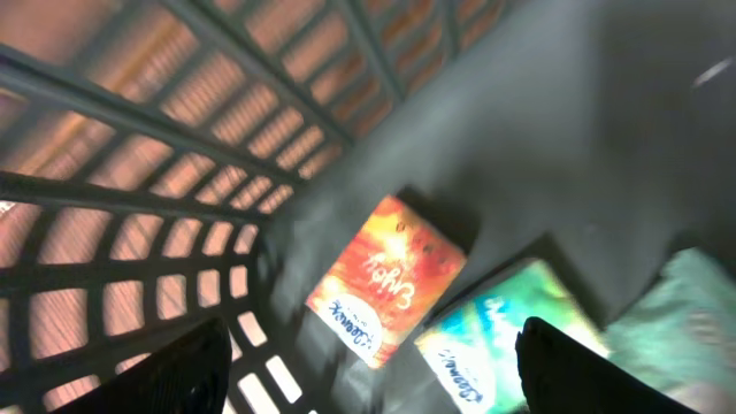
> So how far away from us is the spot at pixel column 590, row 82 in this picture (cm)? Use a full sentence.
From the viewpoint of this photo, the spot at pixel column 590, row 82 is 19.7 cm away.
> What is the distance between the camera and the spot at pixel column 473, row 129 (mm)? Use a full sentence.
Looking through the camera, the spot at pixel column 473, row 129 is about 209 mm away.
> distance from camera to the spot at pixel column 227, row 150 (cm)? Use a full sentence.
From the viewpoint of this photo, the spot at pixel column 227, row 150 is 14.9 cm away.
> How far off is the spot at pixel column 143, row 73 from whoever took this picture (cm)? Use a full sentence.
The camera sees the spot at pixel column 143, row 73 at a depth of 10.0 cm.
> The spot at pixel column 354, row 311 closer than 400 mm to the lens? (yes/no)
yes
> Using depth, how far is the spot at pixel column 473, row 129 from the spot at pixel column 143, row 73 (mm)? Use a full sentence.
The distance separating the spot at pixel column 473, row 129 and the spot at pixel column 143, row 73 is roughly 162 mm.
